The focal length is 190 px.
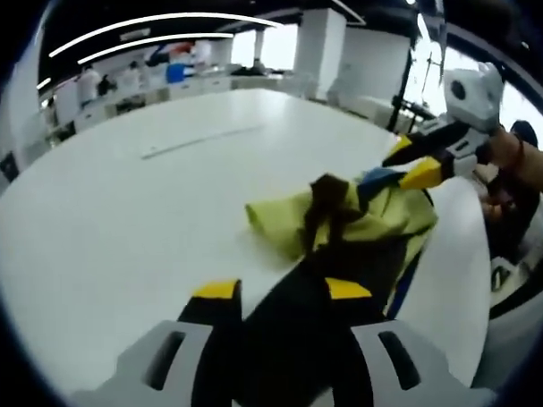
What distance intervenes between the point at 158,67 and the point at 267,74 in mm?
1572

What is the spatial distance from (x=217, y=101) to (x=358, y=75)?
4388 millimetres

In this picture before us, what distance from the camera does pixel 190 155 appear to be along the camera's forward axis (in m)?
0.297

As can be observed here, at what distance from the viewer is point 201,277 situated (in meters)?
0.142

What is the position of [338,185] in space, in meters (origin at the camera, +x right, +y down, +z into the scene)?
(0.052, -0.014, 0.141)

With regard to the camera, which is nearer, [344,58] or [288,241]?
[288,241]

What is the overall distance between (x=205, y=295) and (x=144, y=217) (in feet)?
0.486

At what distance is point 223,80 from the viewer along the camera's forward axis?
1.922 metres

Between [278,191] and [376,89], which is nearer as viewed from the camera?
[278,191]

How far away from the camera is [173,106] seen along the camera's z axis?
1.943 feet

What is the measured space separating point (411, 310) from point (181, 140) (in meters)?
0.442

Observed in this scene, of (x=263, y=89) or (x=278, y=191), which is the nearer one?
(x=278, y=191)

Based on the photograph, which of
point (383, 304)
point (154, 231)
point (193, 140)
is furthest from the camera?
point (193, 140)

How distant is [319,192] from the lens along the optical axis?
147mm

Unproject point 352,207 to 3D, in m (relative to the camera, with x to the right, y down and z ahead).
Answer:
(0.063, 0.004, 0.140)

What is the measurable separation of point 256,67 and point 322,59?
196.2 centimetres

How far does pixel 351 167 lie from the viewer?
30.8 centimetres

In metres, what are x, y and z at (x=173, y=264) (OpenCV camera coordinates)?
(-0.088, 0.054, 0.147)

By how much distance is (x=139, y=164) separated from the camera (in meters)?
0.267

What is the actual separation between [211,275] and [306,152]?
0.879 feet

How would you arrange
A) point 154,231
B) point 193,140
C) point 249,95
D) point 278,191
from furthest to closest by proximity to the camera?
1. point 249,95
2. point 193,140
3. point 278,191
4. point 154,231

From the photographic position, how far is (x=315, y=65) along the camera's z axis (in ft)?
10.967

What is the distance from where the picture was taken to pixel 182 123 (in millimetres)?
425
